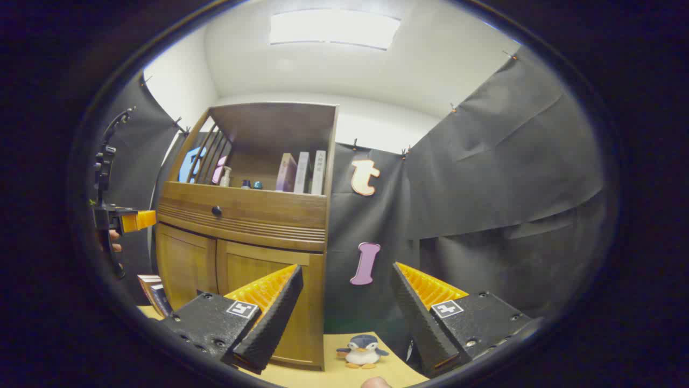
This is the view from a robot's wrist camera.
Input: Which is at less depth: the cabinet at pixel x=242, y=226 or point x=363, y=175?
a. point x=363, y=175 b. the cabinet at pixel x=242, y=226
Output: b
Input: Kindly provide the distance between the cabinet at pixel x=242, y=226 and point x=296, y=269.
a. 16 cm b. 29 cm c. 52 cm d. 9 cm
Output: b
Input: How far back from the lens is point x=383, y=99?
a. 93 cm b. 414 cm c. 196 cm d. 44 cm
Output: c
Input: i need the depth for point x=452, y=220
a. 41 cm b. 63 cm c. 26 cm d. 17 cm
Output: b
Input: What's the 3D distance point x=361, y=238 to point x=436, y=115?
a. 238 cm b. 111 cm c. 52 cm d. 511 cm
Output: a
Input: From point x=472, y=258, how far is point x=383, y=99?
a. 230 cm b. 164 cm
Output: a
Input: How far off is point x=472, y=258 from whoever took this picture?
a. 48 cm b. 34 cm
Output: a
